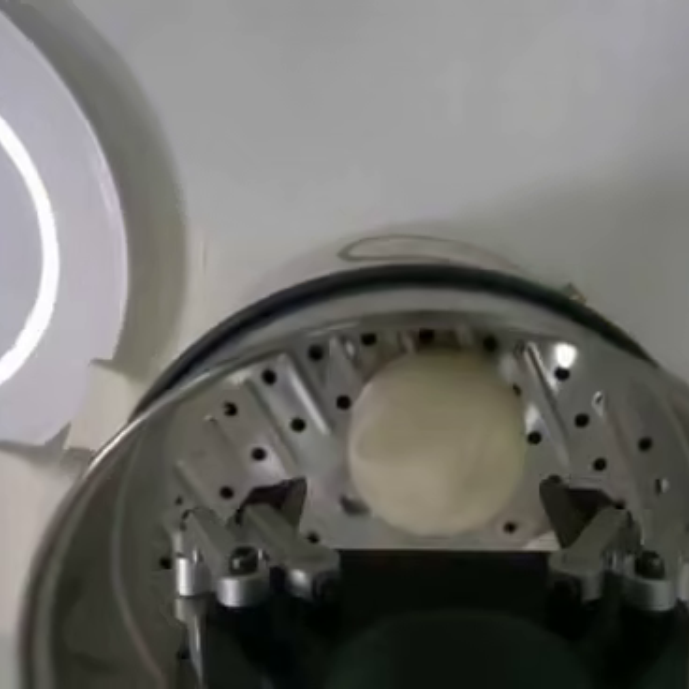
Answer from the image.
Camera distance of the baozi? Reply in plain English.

Roughly 9.1 inches from the viewpoint.

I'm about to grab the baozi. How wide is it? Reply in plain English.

Somewhere near 2.7 inches.

